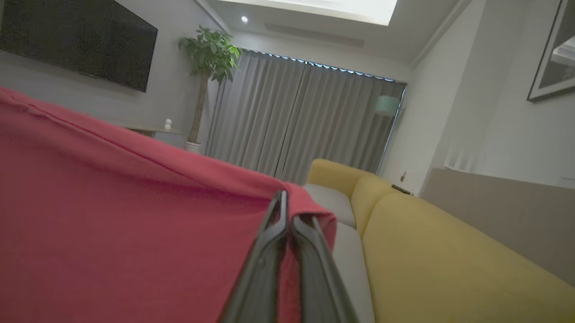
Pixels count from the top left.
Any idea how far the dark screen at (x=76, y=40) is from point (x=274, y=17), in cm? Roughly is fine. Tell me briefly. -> 225 centimetres or so.
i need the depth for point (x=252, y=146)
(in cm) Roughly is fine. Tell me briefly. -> The camera is 377 centimetres from point (x=252, y=146).
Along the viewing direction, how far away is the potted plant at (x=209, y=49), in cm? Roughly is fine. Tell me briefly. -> Around 281 centimetres.
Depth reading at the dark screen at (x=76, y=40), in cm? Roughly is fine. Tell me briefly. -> Estimated at 166 centimetres.
